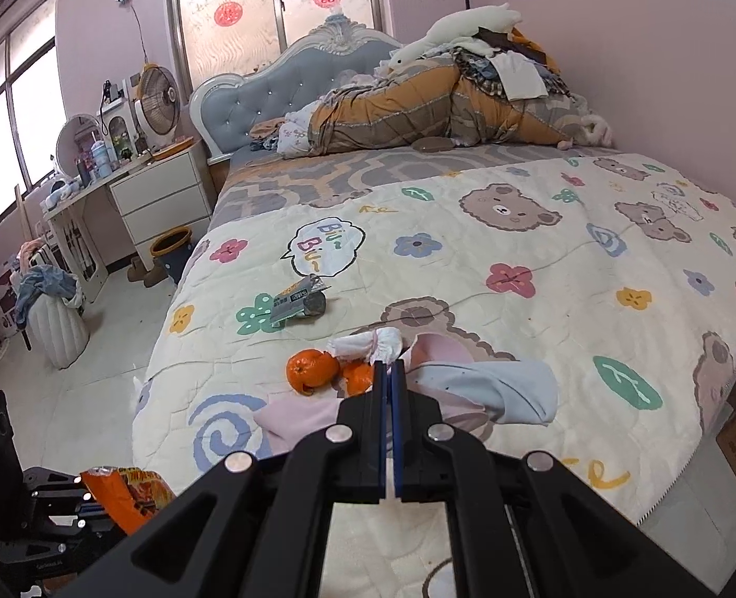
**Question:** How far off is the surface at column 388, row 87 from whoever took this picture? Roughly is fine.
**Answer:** around 110 centimetres

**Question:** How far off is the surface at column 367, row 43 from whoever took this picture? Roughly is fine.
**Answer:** around 159 centimetres

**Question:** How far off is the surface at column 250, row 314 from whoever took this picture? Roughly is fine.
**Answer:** around 45 centimetres

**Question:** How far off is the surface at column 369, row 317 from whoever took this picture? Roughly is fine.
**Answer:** around 42 centimetres

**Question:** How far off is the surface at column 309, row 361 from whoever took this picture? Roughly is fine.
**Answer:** around 34 centimetres

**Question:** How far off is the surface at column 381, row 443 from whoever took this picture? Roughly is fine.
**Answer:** around 8 centimetres

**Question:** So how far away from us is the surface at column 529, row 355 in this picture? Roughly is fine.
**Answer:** around 33 centimetres

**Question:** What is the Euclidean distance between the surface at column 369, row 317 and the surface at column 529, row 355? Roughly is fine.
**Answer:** around 21 centimetres

